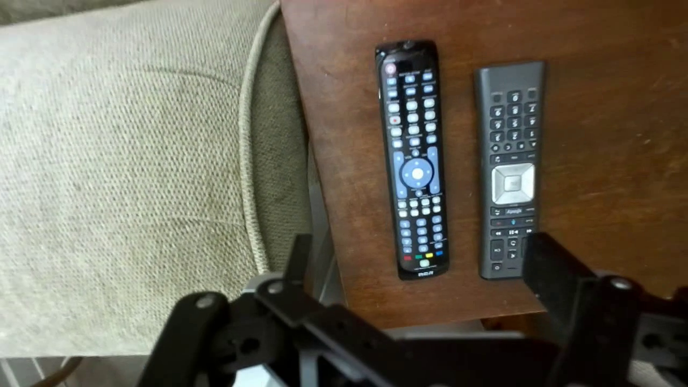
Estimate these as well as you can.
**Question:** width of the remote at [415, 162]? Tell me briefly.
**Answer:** To fit around the remote at [415, 162], the fingers should spread 46 mm.

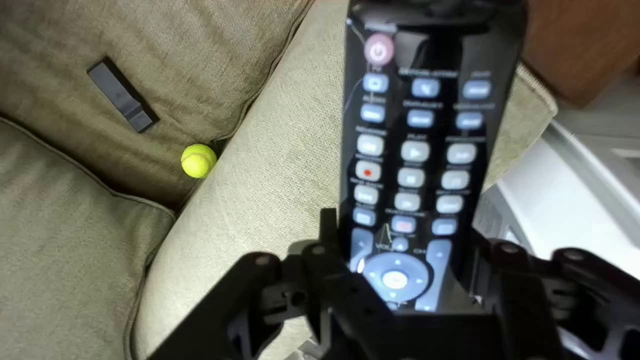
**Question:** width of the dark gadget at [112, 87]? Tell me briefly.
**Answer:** To fit around the dark gadget at [112, 87], the fingers should spread 48 mm.

